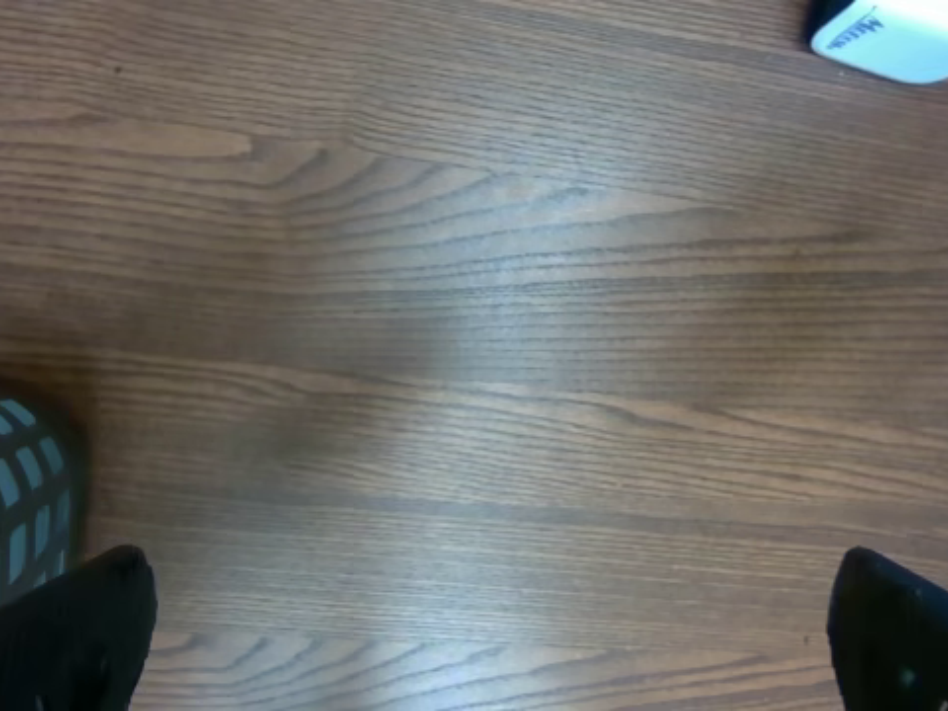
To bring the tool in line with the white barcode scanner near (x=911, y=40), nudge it right.
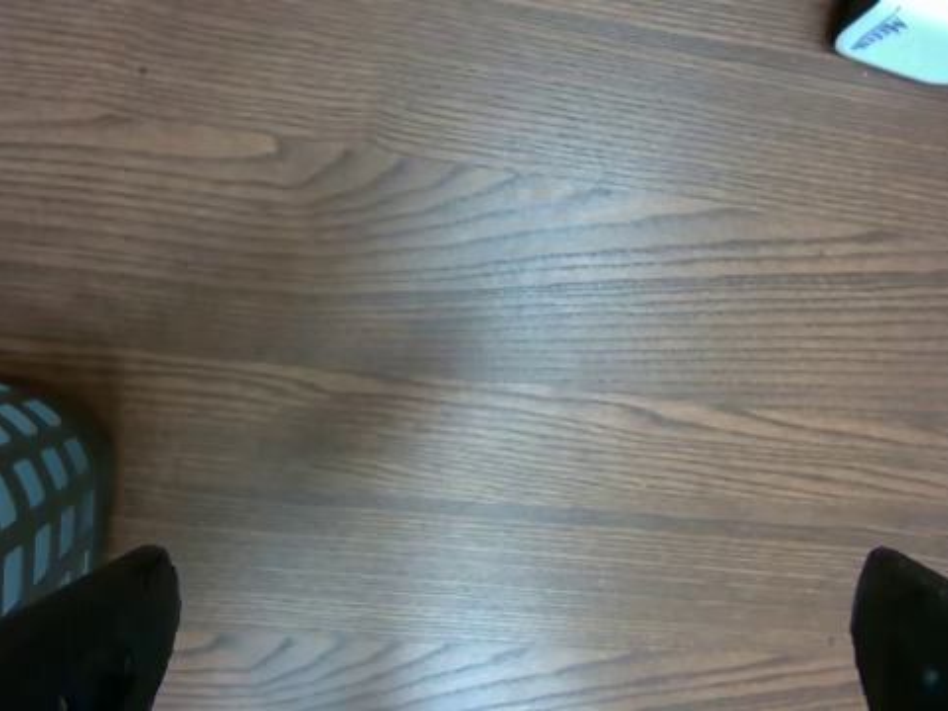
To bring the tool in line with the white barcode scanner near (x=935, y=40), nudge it right.
